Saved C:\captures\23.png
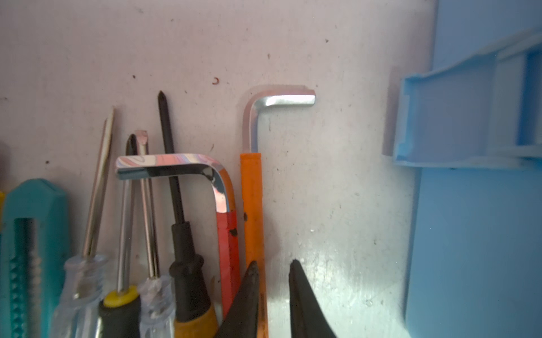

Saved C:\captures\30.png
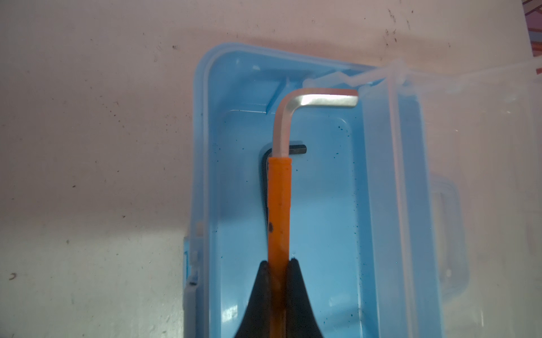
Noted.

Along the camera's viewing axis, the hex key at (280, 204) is 88 millimetres out.
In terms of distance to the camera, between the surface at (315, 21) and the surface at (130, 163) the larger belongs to the surface at (315, 21).
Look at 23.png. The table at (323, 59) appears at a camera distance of 111 millimetres.
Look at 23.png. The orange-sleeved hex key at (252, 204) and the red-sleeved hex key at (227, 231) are 18 millimetres apart.
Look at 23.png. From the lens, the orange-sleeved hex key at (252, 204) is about 99 millimetres away.
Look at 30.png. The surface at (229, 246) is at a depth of 159 millimetres.
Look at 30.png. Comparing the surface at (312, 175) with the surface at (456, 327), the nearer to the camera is the surface at (312, 175).
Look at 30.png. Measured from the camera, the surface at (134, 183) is 147 millimetres away.
